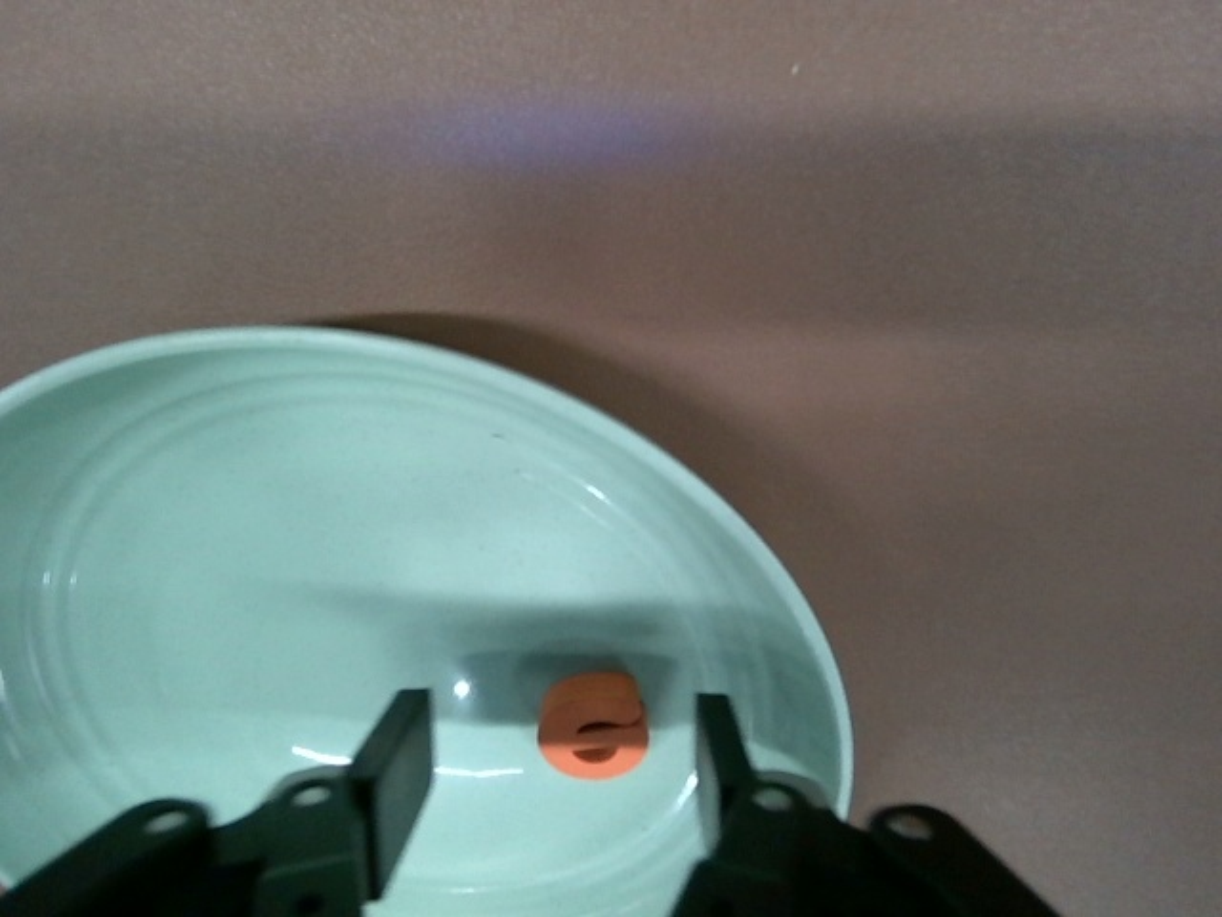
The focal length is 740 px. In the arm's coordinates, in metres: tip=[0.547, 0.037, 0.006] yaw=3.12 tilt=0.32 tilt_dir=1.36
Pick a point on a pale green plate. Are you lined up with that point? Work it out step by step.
Pale green plate: at (270, 530)
Where the gripper would land: (567, 730)
Offset right in the picture ~ -0.062 m
Offset up in the picture ~ 0.046 m
Picture right, in the arm's axes = (cos(yaw), sin(yaw)) = (cos(3.12), sin(3.12)) = (-1.000, 0.022)
Picture up, in the arm's axes = (-sin(yaw), cos(yaw)) = (-0.022, -1.000)
Move = offset right * picture right + offset up * picture up = -0.062 * (-1.000, 0.022) + 0.046 * (-0.022, -1.000) = (0.061, -0.047) m
Target = tip + move = (0.547, 0.037) + (0.061, -0.047) = (0.608, -0.010) m
Distance to move = sqrt(0.061**2 + (-0.047)**2) = 0.077 m
Lined up (within 0.02 m)? 0.077 >= 0.02, so no
